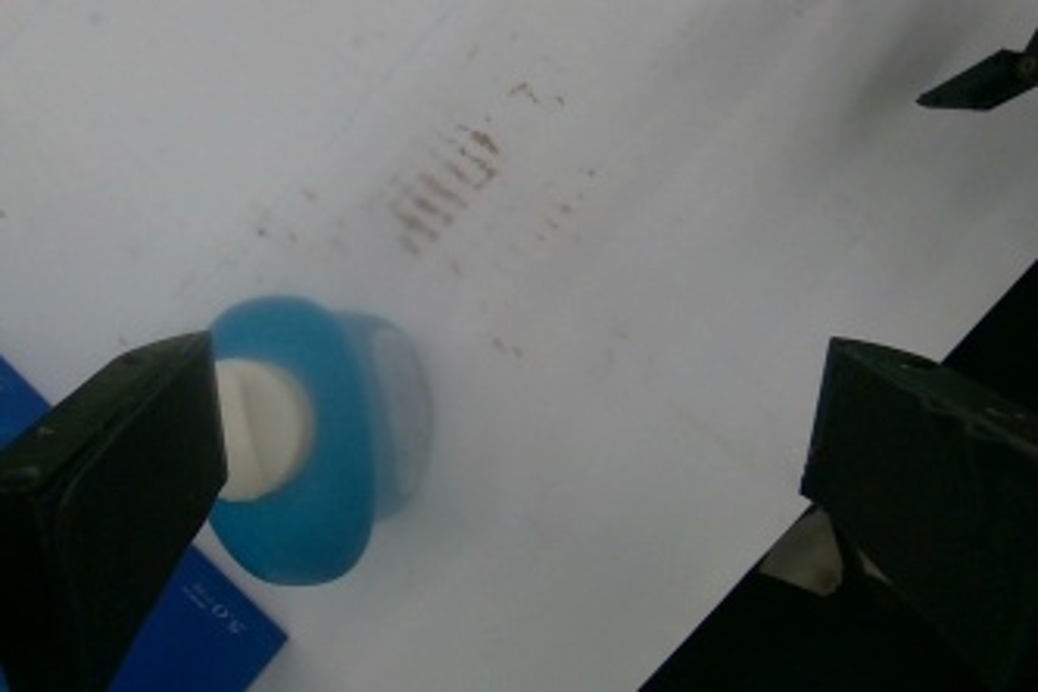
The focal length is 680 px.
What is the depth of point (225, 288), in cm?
35.5
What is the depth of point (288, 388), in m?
0.159
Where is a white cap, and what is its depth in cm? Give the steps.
Location: (263, 400)
Opposite edges: (263, 364), (269, 491)
Span in the image = √((269 - 263)² + (491 - 364)²) = 127 px
Actual span ≈ 3.0 cm
Distance = focal length × actual span / span in the image = 680 × 3.0 / 127 = 16.1 cm
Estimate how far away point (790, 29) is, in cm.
34.0
